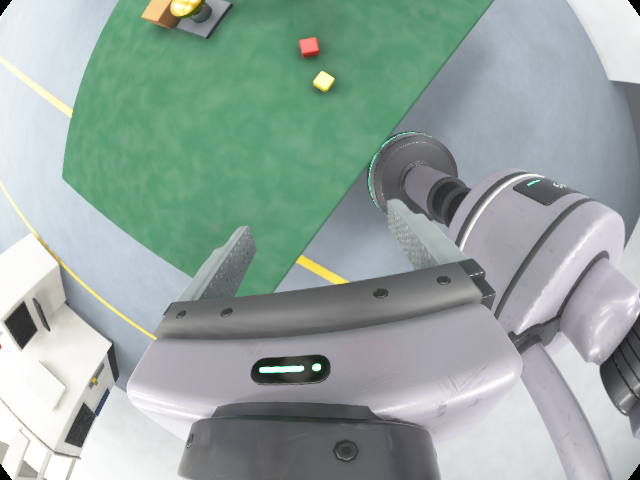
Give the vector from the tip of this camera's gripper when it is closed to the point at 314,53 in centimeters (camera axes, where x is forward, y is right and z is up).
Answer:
(13.2, -0.9, 31.1)

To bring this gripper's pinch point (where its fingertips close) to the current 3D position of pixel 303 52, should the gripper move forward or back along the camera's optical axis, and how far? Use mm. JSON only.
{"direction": "forward", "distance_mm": 123}

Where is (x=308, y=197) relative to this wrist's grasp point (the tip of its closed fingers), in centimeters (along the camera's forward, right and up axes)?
(27.2, -2.2, 7.3)

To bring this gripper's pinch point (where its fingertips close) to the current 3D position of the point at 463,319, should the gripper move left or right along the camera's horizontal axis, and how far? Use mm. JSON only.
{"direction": "right", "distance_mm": 37}

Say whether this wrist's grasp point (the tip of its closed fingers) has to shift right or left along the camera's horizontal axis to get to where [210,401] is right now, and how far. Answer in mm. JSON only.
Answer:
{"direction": "left", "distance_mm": 24}

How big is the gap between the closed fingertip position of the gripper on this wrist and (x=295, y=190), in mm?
283

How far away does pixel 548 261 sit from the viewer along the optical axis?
0.192m

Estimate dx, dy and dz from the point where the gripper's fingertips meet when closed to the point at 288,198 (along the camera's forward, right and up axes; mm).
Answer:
(273, -61, 71)

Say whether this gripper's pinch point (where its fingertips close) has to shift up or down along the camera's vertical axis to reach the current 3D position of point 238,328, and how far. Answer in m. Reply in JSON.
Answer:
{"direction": "down", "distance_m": 0.038}

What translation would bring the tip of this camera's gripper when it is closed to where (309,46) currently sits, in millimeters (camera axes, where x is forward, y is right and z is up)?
(117, -17, 315)

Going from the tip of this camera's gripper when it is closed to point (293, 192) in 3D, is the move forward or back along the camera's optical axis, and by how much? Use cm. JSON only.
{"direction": "forward", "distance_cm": 26.7}

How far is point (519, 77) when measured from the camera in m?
0.838

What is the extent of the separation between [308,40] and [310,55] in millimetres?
30

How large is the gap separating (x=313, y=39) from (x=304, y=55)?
0.112 feet

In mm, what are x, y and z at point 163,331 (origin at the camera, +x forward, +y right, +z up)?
(66, -55, -32)

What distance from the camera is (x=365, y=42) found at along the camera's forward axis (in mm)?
319

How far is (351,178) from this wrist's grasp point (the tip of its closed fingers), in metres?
0.283

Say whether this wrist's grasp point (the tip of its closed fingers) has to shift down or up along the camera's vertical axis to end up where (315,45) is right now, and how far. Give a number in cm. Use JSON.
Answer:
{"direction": "up", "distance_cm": 31.7}

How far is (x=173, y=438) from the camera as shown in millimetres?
2834

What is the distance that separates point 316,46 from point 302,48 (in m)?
0.024
